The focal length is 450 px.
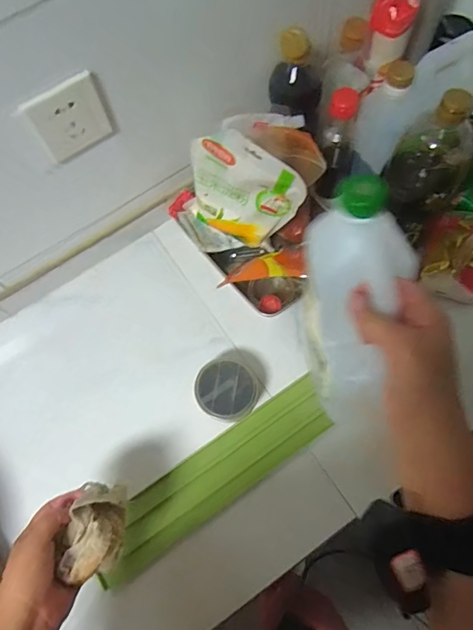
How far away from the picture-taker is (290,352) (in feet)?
2.241

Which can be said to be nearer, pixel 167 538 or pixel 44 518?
pixel 44 518

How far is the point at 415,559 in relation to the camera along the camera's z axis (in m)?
0.301

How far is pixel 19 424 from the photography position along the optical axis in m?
0.669

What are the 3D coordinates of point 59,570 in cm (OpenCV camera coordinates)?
(-17.2, 24.7, 43.6)

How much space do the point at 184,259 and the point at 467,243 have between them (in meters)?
0.427

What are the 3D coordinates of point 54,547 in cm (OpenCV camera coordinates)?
(-17.7, 22.6, 43.8)

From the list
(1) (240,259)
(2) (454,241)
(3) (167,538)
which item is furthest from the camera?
(1) (240,259)

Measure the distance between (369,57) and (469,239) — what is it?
0.939ft

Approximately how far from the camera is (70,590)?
17.27 inches

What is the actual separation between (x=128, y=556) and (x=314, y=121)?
2.142 feet

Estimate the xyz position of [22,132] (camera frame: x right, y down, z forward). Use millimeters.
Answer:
(-235, -200, 495)

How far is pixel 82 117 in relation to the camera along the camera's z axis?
0.517 m

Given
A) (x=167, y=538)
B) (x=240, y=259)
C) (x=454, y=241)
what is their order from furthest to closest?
(x=240, y=259)
(x=454, y=241)
(x=167, y=538)

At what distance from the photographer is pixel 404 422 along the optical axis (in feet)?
1.063

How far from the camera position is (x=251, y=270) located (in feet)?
2.028

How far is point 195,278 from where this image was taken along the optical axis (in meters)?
0.730

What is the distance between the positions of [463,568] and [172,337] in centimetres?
48.8

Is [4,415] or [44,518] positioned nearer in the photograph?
[44,518]

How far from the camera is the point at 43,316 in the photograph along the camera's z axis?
2.363ft

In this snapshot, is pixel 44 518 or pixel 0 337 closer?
pixel 44 518

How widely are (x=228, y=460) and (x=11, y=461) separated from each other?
0.314m
